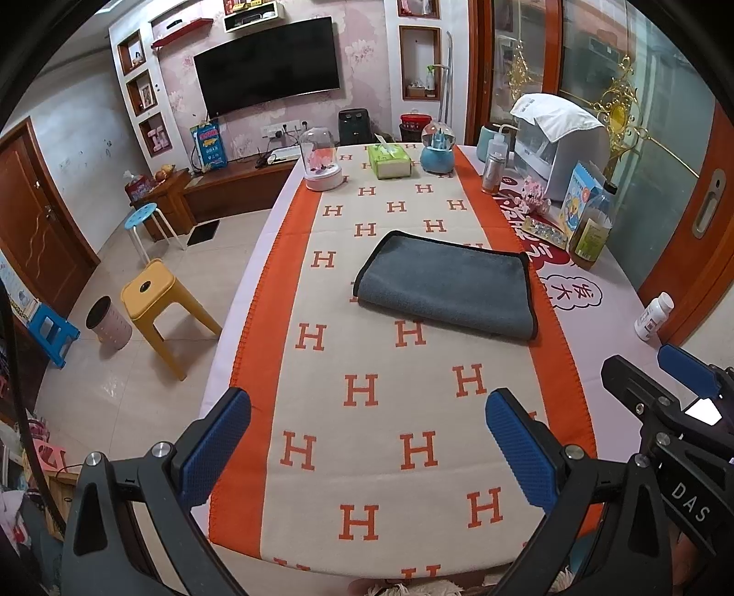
camera-to-pixel column 413, row 282 distance: 45.4 cm.
depth reading for pixel column 256, row 198: 196.5 cm.
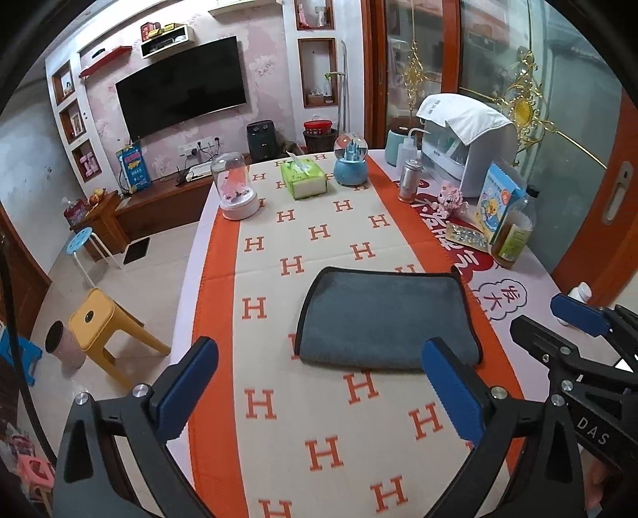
camera-to-pixel column 360, row 61 distance: 121.4 cm.
depth reading for pixel column 242, row 124: 173.2 cm.
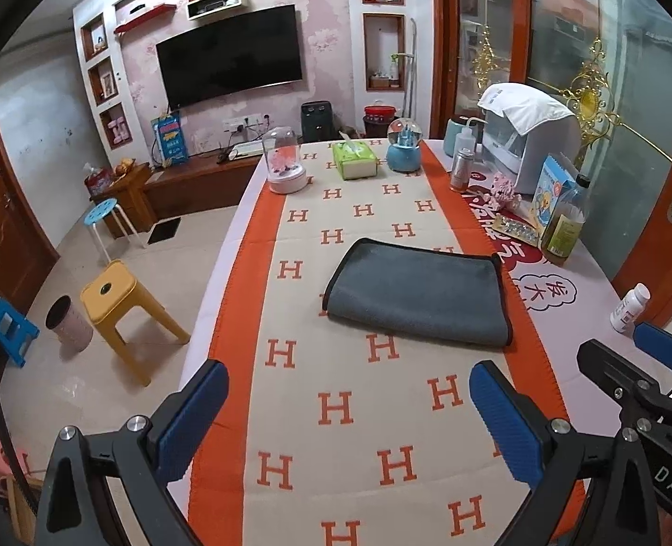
camera-to-pixel column 413, row 148 distance: 72.9 cm.
depth reading for pixel column 205, row 133: 203.4 cm.
